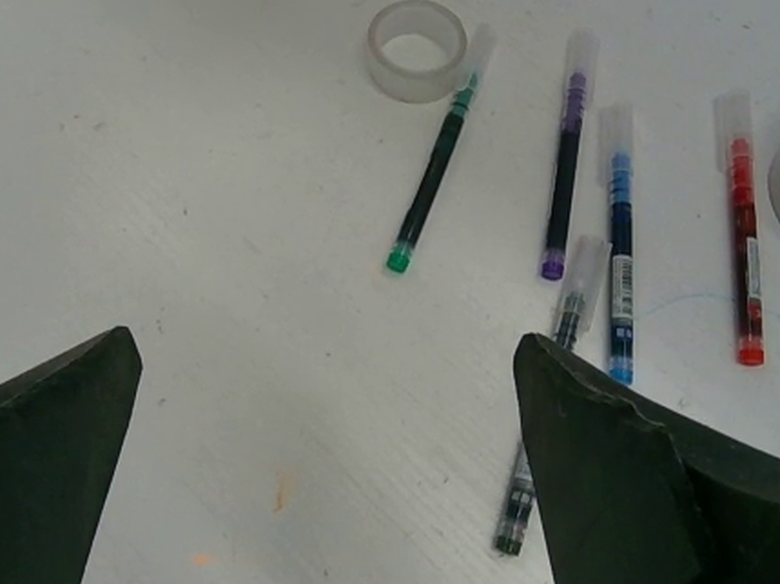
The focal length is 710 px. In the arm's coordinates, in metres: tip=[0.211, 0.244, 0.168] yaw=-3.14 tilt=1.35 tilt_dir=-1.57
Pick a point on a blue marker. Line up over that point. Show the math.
Blue marker: at (617, 116)
Where the gripper would land: (338, 479)
Gap right in the image ≈ 0.137 m
Gap up in the image ≈ 0.177 m
Image right, in the arm's axes = (cos(yaw), sin(yaw)) = (cos(-3.14), sin(-3.14)) = (-1.000, -0.002)
Image up, in the arm's axes = (-sin(yaw), cos(yaw)) = (0.002, -1.000)
Move = gap right × image right + gap up × image up = 0.137 × (-1.000, -0.002) + 0.177 × (0.002, -1.000) = (-0.137, -0.177) m
New position = tip + move = (0.211, 0.244) + (-0.137, -0.177) = (0.074, 0.067) m
Distance to move = √((-0.137)² + (-0.177)²) = 0.224 m
Lined up already (within 0.02 m)? 0.224 ≥ 0.02, so no
